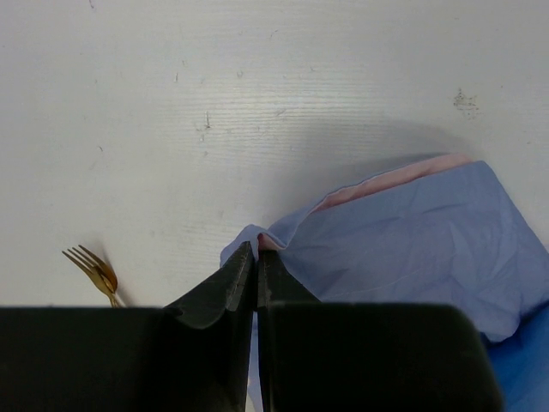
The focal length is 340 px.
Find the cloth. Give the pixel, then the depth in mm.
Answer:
(412, 232), 251 mm

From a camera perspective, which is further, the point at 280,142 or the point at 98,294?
the point at 98,294

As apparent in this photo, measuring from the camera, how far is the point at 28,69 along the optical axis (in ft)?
0.893

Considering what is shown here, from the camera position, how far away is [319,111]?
0.250 metres

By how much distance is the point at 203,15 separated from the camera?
0.246m

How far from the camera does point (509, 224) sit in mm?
242

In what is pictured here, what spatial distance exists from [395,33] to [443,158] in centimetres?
9.5

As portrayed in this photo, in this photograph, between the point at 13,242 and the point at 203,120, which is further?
the point at 13,242

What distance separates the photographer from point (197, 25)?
0.248 metres

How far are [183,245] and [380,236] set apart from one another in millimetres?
162

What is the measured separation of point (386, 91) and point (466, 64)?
5.6 cm

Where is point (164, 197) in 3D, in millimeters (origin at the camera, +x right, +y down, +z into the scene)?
(-89, -11, 281)

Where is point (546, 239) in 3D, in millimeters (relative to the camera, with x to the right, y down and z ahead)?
(207, 21, 249)

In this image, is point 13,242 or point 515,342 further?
point 13,242

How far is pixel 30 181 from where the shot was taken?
294 millimetres

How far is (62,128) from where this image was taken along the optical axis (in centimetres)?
27.9

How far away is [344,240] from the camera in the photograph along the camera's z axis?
9.96 inches

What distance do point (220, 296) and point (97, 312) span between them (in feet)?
0.174
